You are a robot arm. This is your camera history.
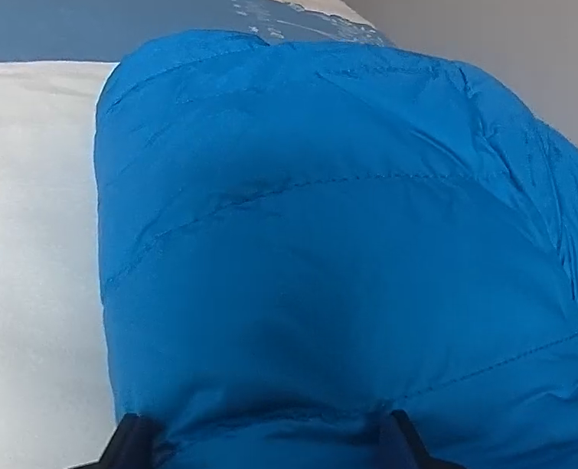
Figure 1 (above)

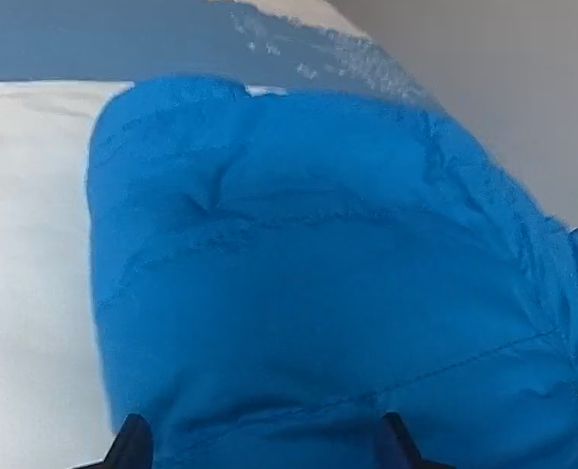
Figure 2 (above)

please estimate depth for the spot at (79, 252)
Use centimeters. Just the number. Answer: 21.0
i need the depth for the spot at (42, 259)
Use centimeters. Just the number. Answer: 19.9
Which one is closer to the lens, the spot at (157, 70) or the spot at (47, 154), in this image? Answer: spot at (47, 154)
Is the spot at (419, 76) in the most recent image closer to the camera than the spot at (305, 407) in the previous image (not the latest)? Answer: no
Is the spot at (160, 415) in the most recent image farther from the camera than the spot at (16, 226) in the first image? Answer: no
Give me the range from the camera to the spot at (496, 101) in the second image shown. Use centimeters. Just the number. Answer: 106.7
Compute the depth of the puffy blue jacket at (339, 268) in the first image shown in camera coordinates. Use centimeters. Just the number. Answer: 13.8
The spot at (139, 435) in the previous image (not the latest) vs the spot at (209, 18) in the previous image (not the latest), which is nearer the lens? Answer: spot at (139, 435) in the previous image (not the latest)
